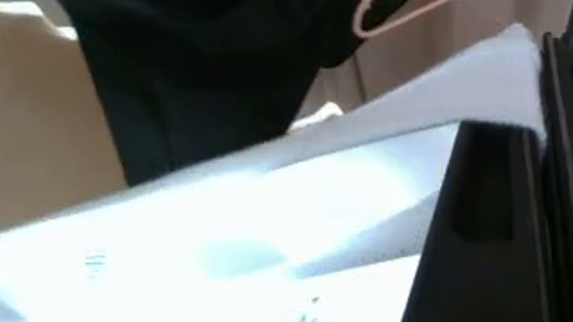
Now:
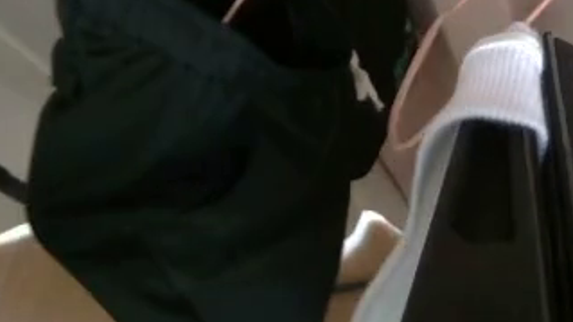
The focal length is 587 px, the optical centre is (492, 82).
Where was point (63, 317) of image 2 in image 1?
[33, 96]
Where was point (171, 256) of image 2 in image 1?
[152, 49]
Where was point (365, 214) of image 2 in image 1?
[328, 106]
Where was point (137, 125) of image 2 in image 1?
out of view
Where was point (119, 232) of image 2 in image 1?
[119, 11]
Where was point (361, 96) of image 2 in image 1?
out of view
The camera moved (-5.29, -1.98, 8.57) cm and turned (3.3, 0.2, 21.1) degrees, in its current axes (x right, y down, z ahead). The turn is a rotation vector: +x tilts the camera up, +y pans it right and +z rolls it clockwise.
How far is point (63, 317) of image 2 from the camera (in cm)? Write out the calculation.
Match in image 1: (33, 96)
Lens distortion: too large to triangulate
Estimated depth ≈ 142.8 cm
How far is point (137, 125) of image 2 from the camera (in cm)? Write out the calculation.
Match in image 1: out of view, so can't triangulate
Estimated depth ≈ 40.5 cm
